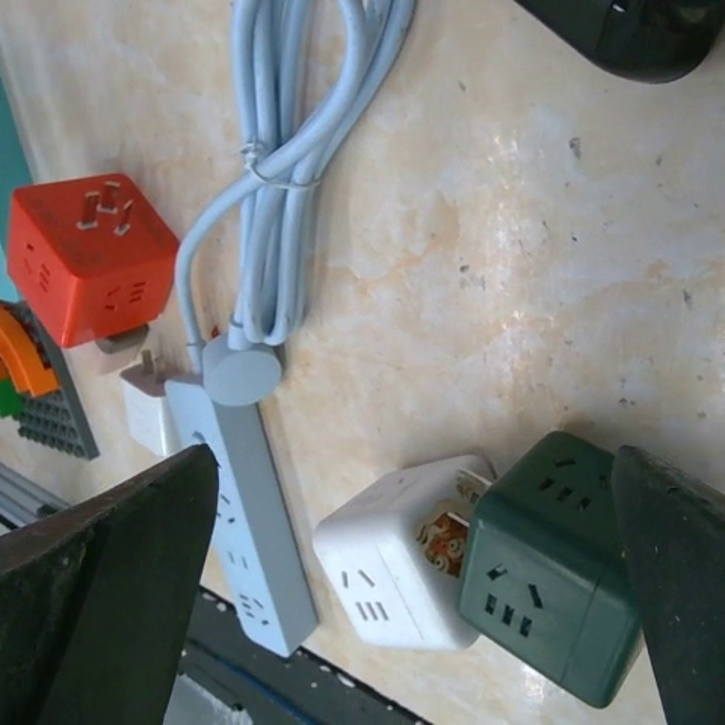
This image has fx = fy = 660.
After swapping the positions of the cube at 92,245 and the white charger at 391,542 in an editor, which side of the white charger at 391,542 is the cube at 92,245 on, left or right? right
Trimming the picture strip by strip from its top, does the cube at 92,245 survive longer than the white charger at 391,542? no
To touch the cube at 92,245 and then the white charger at 391,542, should the gripper travel to the right or left? right
